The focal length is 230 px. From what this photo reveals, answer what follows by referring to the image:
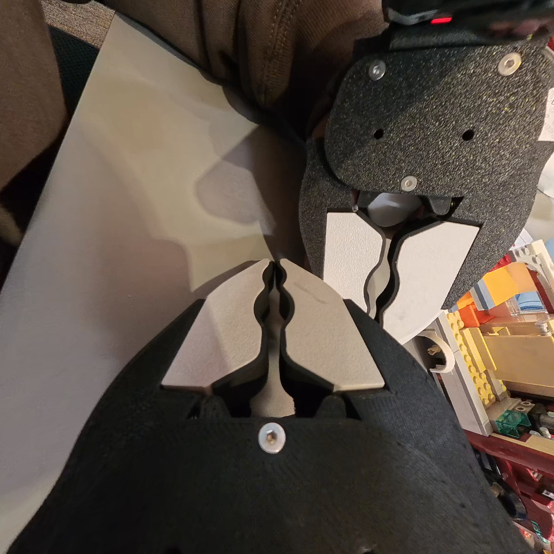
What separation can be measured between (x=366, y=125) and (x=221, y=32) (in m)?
0.13

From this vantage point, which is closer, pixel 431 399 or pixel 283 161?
pixel 431 399

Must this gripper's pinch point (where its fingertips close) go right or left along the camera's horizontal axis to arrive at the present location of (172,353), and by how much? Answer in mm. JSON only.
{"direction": "left", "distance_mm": 32}

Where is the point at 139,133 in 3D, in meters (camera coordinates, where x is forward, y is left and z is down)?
(0.147, 0.086, -0.091)

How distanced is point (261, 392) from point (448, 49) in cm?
16.7

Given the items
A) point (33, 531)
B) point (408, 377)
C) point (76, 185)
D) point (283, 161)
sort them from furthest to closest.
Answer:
1. point (283, 161)
2. point (76, 185)
3. point (408, 377)
4. point (33, 531)

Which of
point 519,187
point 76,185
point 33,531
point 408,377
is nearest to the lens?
point 33,531

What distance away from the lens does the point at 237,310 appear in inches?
3.54

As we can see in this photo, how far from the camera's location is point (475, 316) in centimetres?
17.7

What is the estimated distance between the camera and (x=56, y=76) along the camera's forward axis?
0.13m

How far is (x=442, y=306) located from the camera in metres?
0.11

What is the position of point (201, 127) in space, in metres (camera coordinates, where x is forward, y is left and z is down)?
(0.163, 0.053, -0.104)

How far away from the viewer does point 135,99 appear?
15.0 centimetres

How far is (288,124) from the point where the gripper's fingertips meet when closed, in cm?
12.4

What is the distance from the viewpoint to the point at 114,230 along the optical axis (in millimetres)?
129

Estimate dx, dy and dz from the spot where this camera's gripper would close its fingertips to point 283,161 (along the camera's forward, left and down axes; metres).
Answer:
(0.037, -0.006, -0.082)

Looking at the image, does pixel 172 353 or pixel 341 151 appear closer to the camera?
pixel 172 353

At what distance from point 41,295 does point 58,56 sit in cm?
24.4

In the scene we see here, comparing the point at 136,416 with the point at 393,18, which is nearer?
the point at 136,416

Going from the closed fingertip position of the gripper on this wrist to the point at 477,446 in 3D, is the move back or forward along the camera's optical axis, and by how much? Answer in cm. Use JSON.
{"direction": "forward", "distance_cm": 2.1}

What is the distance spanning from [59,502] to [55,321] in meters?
0.10

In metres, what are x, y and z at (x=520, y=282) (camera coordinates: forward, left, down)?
(0.163, -0.170, 0.004)

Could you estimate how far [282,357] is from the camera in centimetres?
7.3

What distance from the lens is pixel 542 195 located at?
0.33 m

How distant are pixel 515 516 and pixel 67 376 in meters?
0.28

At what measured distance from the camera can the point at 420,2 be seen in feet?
0.22

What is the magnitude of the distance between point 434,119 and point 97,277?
165mm
